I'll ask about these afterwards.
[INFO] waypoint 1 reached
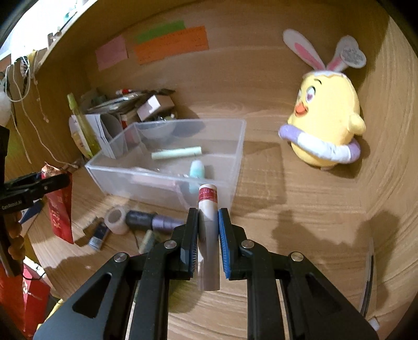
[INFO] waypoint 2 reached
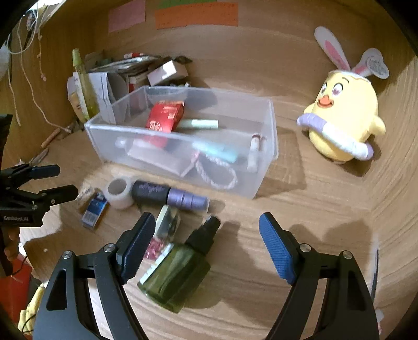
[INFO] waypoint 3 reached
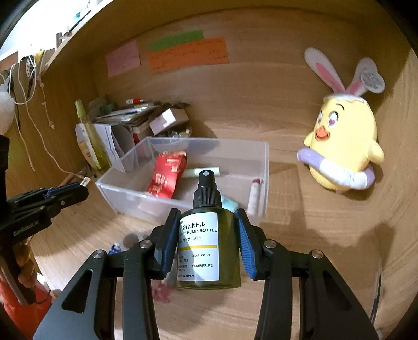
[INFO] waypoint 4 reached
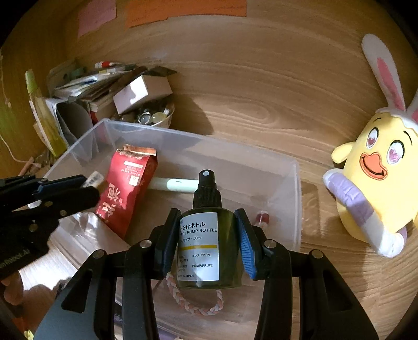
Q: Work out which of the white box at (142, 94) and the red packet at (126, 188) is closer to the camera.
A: The red packet.
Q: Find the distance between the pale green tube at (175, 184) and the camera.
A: ~194 mm.
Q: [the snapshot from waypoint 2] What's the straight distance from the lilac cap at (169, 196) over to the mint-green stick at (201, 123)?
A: ~169 mm.
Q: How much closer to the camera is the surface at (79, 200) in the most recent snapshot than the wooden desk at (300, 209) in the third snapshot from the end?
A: 85 mm.
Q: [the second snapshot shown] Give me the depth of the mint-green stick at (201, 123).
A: ~288 mm.
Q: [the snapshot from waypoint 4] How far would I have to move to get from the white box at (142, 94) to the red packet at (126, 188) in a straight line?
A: ~133 mm.
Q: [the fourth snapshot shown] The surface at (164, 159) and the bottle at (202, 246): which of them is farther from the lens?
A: The surface at (164, 159).
